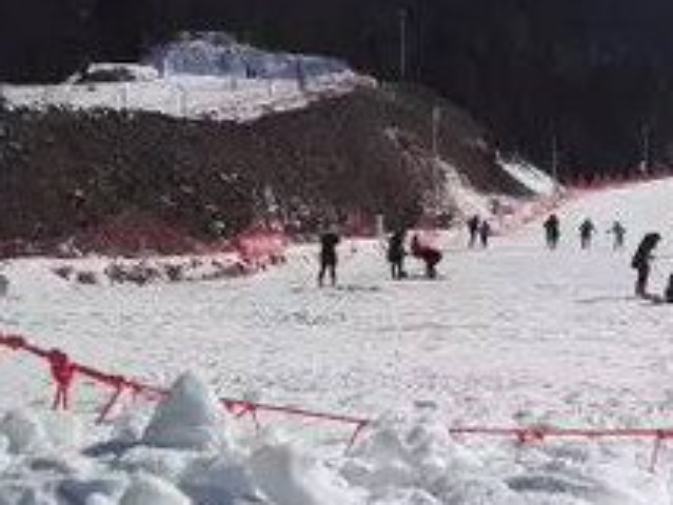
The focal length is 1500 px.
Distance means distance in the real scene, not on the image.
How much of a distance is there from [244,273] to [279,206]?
19990mm

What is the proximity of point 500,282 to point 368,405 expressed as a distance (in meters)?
19.9

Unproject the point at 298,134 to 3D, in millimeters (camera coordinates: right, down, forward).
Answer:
(-1641, -5244, 66748)

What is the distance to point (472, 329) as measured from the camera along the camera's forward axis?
22207 millimetres

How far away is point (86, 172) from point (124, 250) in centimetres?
711

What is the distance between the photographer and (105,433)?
8203 millimetres

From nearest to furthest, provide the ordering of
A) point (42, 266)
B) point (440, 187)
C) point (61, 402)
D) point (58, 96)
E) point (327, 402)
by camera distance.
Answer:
point (61, 402) < point (327, 402) < point (42, 266) < point (58, 96) < point (440, 187)

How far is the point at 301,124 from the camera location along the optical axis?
68.4m

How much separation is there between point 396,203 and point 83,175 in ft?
74.3

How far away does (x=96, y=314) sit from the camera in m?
25.2

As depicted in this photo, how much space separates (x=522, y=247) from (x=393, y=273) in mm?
15220

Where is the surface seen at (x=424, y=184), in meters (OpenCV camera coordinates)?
(4.42, -3.38, 74.58)

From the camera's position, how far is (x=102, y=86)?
205 feet

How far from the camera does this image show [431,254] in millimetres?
34188

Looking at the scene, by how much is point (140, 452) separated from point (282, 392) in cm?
763

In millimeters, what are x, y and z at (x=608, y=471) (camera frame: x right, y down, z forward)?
(1259, 1020, 6891)

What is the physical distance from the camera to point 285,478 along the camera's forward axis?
6.00 metres

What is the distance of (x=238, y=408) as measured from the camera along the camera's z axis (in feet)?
42.5

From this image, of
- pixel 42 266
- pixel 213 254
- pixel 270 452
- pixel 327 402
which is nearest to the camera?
pixel 270 452

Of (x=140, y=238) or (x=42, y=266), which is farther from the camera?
(x=140, y=238)

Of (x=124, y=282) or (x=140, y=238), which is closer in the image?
(x=124, y=282)

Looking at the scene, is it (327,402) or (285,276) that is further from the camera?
(285,276)

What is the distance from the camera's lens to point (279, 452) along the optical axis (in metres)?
6.05
